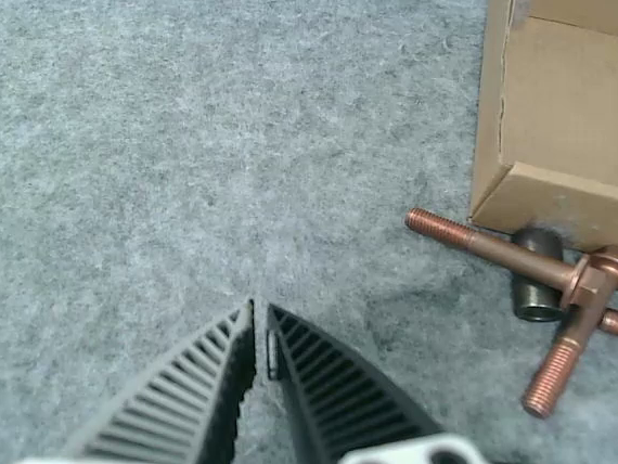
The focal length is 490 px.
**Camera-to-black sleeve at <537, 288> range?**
roughly 185 millimeters

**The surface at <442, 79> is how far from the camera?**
roughly 245 millimeters

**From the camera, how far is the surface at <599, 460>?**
roughly 177 millimeters

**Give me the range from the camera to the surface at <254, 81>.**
roughly 236 millimeters

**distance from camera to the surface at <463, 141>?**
roughly 231 millimeters

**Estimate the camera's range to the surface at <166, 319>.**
roughly 185 millimeters

